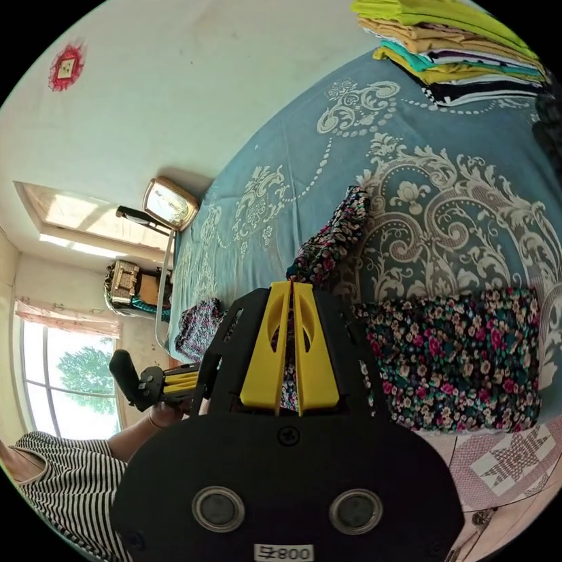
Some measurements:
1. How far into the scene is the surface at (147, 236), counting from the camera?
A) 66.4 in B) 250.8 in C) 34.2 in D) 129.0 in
A
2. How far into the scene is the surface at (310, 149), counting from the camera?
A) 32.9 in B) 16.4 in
B
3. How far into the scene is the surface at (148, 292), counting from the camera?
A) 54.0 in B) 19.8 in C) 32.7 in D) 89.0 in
D
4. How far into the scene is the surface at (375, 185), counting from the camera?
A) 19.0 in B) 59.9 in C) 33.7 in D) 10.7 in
D
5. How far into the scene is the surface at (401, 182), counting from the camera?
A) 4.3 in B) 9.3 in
B
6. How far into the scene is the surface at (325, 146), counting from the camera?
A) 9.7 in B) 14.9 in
B
